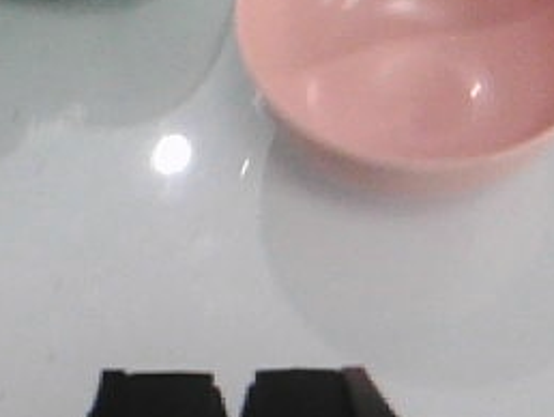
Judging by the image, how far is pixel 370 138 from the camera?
41.1cm

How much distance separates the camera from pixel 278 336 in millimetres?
381

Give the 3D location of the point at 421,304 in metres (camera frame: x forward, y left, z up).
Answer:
(0.386, -0.052, -0.034)

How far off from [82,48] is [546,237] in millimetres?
205

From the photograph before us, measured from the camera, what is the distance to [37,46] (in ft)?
1.47

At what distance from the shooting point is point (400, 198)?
1.341 feet

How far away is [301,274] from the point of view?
0.39 meters

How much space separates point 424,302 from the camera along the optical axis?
387mm

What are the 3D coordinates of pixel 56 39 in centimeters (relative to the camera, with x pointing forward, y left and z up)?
(44.9, 9.5, 7.3)

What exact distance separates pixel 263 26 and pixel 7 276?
0.436ft

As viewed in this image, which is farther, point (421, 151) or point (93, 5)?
point (93, 5)

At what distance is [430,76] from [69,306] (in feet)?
0.55

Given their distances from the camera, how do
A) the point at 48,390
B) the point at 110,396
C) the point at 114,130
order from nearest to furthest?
the point at 110,396 → the point at 48,390 → the point at 114,130

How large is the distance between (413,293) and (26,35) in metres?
0.20

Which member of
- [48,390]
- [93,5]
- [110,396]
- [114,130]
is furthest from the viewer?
[93,5]

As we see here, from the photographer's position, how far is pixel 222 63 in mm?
444

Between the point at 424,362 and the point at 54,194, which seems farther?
the point at 54,194

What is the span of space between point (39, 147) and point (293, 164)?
103 mm

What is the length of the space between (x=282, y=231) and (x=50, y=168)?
97 mm

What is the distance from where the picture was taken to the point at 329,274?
394mm

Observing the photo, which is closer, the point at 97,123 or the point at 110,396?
the point at 110,396

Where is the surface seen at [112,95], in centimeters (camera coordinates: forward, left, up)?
(43.5, 6.8, 4.7)

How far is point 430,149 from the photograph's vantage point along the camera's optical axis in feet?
1.34
